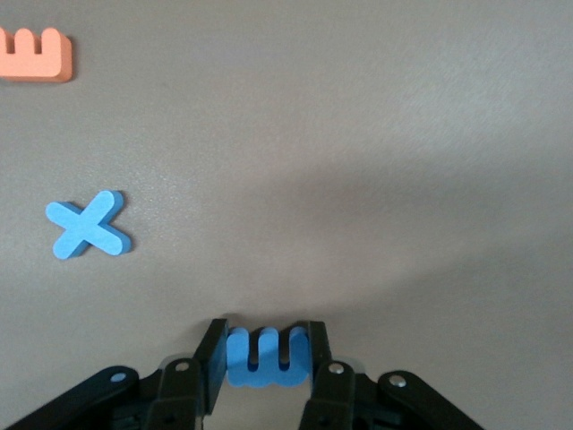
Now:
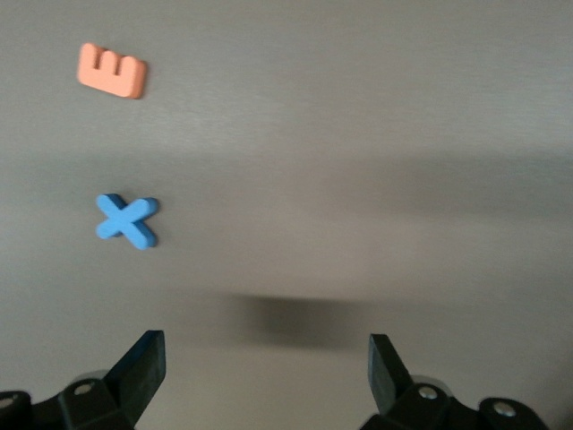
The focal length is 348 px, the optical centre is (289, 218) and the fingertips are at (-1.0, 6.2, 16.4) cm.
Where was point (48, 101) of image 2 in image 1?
out of view
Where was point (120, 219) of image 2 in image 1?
[81, 226]
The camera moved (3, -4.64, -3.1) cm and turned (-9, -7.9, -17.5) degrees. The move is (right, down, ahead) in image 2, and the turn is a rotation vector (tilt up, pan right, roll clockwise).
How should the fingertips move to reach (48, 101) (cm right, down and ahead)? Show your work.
Match in image 1: out of view, so can't triangulate
Depth by eye ≈ 19.3 cm
Right of the camera ≈ -13.5 cm
Down from the camera ≈ -6.6 cm
Offset = (right, down, depth) − fingertips = (-13.5, -6.6, 19.3) − (-1.0, 6.2, 16.4) = (-12.5, -12.8, 2.9) cm
Is that point where the fingertips would close? no
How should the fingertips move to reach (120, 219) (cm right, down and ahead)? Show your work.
Match in image 1: (81, 226)
Lens distortion: small
Without the rotation = (81, 226) rotated by (9, 7.9, 17.5) degrees = (152, 120)
Parallax in y = 120 − 219 = -99 px
Pixels from centre = 120 − 218 = -98 px
Depth = (focal length × move down − pixels from centre × move ahead) / parallax = (348 × (-4.64) − (-98) × (-3.1)) / (-99) = (-1614.72 − 303.8) / (-99) = -1918.52 / (-99) = 19.4 cm
Right of the camera = (x − centre x) × depth / focal length = (120 − 289) × 19.4 / 348 = -9.4 cm
Down from the camera = (y − centre y) × depth / focal length = (219 − 218) × 19.4 / 348 = 0.1 cm
Offset = (right, down, depth) − fingertips = (-9.4, 0.1, 19.4) − (-1.0, 6.2, 16.4) = (-8.4, -6.1, 3.0) cm
Is that point where the fingertips would close? no
